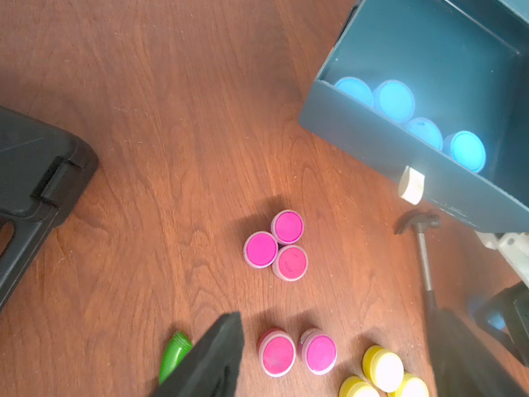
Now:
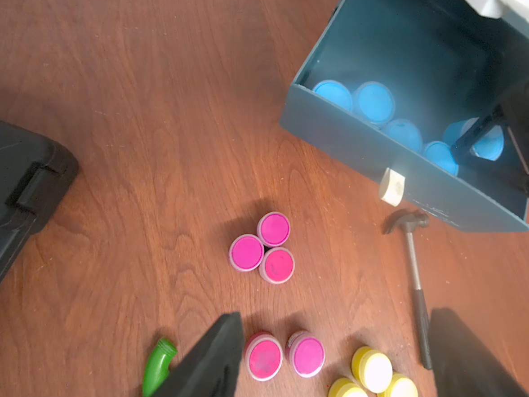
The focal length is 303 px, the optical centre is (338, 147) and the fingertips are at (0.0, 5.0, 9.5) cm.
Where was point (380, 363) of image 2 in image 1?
[392, 362]
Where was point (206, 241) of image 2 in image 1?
[221, 237]
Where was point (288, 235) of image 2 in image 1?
[301, 233]
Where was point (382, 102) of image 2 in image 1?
[402, 101]
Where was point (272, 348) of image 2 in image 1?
[285, 345]
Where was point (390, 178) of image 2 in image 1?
[410, 176]
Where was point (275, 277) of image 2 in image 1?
[289, 275]
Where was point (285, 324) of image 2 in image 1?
[297, 322]
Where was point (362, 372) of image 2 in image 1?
[374, 370]
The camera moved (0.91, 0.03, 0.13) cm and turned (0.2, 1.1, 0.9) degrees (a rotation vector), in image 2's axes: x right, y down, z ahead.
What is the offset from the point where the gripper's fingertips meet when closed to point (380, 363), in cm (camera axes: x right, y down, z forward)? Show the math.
Same point in image 1: (392, 362)
Lens distortion: small, but non-square pixels can throw off triangulation
Depth by eye ~ 31.0 cm
Right of the camera ~ 4.3 cm
Down from the camera ~ 20.7 cm
From the fingertips = (right, down, depth) - fingertips = (4.3, 20.7, 31.0) - (0.0, 5.0, 9.5) = (4.3, 15.7, 21.5) cm
Between the fingers? no
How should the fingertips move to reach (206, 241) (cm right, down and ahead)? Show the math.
Same point in image 1: (221, 237)
Lens distortion: small, but non-square pixels can throw off triangulation
Depth by eye ~ 31.8 cm
Right of the camera ~ -13.9 cm
Down from the camera ~ 9.2 cm
From the fingertips = (right, down, depth) - fingertips = (-13.9, 9.2, 31.8) - (0.0, 5.0, 9.5) = (-13.9, 4.2, 22.3) cm
Between the fingers? no
